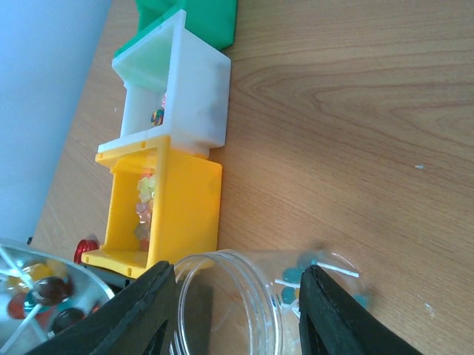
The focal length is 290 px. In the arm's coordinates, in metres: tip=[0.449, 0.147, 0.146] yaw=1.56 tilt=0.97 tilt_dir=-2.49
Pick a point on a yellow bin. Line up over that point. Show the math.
Yellow bin: pixel (187, 203)
Spot straight below the gripper: (374, 268)
Error right in the picture: about -0.136 m
Error up in the picture: about 0.051 m
Picture right, in the arm's axes = (cos(yaw), sin(yaw)) = (cos(1.56), sin(1.56)) = (0.011, 1.000)
Picture up, in the arm's axes = (-sin(yaw), cos(yaw)) = (-1.000, 0.011)
Move = error right * picture right + error up * picture up = -0.136 * (0.011, 1.000) + 0.051 * (-1.000, 0.011) = (-0.052, -0.135) m
Target = tip + move = (0.449, 0.147) + (-0.052, -0.135) = (0.397, 0.012) m
Length of the move = sqrt((-0.052)^2 + (-0.135)^2) = 0.145 m
Lined up already (within 0.02 m)? 0.145 >= 0.02, so no
